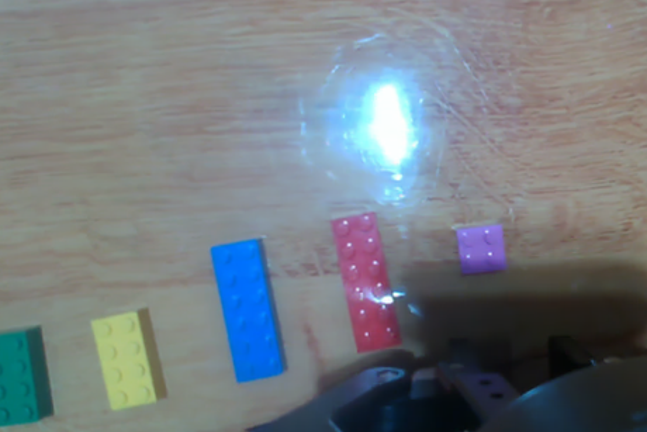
Find the true width of the small purple square.
Answer:
16 mm.
For this image, determine the depth of the small purple square.
Answer:
227 mm.
